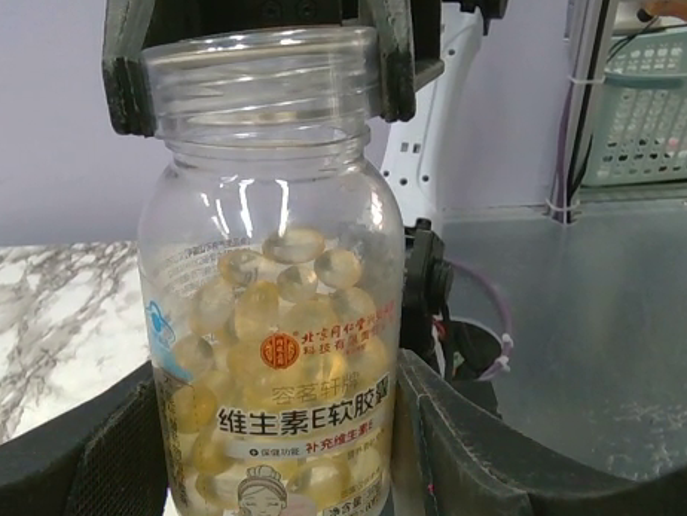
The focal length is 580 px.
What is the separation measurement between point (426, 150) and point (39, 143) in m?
0.551

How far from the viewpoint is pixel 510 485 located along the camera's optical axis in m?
0.065

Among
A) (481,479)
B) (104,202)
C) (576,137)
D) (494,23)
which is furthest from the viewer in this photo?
(104,202)

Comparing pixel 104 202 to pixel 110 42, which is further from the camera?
pixel 104 202

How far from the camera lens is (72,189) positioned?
0.797 m

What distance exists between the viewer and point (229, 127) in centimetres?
9.1

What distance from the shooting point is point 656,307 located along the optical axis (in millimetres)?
638

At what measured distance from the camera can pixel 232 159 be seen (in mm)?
94

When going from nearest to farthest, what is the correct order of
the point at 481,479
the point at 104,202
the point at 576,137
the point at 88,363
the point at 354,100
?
the point at 481,479 < the point at 354,100 < the point at 88,363 < the point at 576,137 < the point at 104,202

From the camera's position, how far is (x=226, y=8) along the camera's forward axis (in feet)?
0.545

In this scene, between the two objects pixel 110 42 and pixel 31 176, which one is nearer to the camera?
pixel 110 42

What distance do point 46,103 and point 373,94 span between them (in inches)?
30.12

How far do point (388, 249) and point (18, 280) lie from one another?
74.3cm

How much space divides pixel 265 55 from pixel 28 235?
0.871m

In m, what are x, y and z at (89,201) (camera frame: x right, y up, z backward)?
(-0.358, 0.080, -0.806)

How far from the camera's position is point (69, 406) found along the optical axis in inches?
20.81

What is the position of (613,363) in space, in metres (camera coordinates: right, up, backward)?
(0.257, -0.101, -0.564)

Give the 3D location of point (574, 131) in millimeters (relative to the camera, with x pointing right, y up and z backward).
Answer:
(289, 157, -753)

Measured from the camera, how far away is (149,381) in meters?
0.115

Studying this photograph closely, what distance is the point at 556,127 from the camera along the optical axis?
30.58 inches

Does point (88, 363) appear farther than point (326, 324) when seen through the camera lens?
Yes

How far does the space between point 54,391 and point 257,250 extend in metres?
0.541

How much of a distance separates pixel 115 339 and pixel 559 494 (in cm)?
62.6
